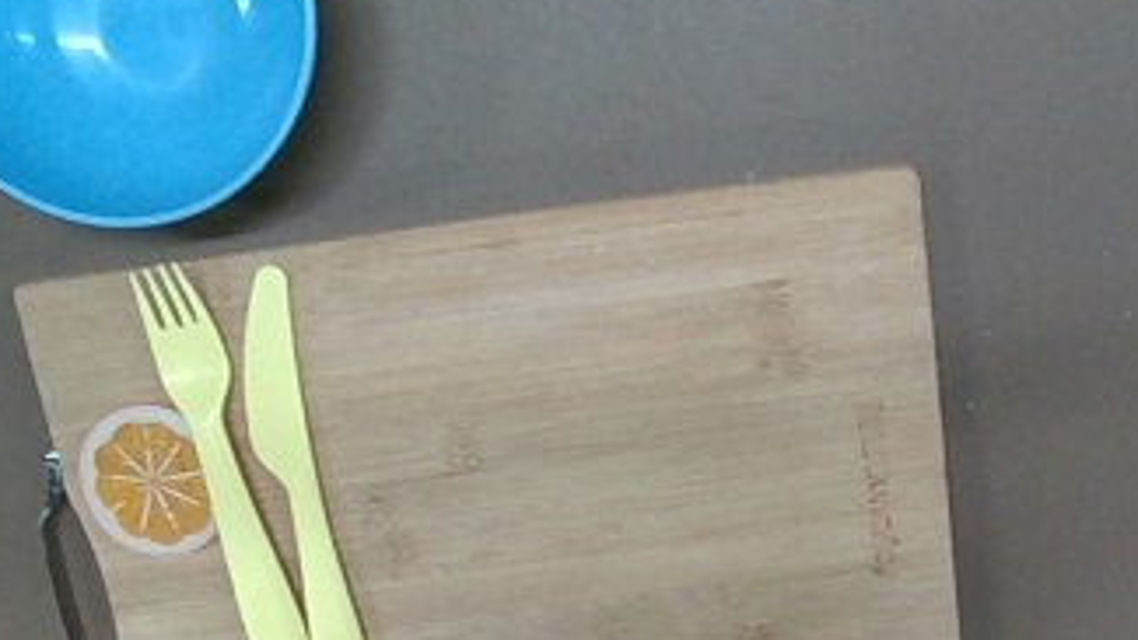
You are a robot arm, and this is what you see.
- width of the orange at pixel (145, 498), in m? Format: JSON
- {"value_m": 0.047}
